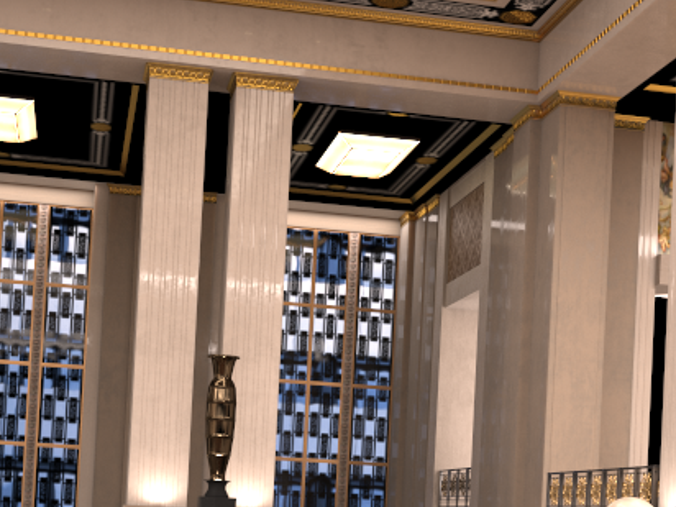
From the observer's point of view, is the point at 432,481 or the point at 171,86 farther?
the point at 432,481

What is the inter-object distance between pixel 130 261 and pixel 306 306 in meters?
3.13

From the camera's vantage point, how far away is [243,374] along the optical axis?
17.4m

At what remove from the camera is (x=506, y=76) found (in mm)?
18475

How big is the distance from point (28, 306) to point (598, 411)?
10.9 metres

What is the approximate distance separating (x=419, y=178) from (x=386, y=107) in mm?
4387

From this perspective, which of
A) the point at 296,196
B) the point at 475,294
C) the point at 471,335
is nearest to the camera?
the point at 475,294

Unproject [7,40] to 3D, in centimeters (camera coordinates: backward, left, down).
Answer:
(-1741, 381, -241)

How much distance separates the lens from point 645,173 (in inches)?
741

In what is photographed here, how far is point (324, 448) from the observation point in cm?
2484

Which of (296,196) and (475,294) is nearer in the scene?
(475,294)

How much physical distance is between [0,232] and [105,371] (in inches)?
116

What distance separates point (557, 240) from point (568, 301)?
0.75 m

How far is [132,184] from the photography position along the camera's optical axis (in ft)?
79.6

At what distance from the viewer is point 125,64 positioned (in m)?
18.0

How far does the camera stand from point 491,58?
18.5 meters

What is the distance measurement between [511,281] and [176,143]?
15.0 feet

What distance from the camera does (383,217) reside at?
25684mm

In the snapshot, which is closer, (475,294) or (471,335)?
(475,294)

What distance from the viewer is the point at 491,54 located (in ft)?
60.6

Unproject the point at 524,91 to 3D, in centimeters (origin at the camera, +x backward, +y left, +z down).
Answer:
(-1848, -232, -199)

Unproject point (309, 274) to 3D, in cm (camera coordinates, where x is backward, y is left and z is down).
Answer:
(-2532, 49, 38)

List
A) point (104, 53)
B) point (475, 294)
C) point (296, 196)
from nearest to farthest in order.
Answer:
point (104, 53) < point (475, 294) < point (296, 196)
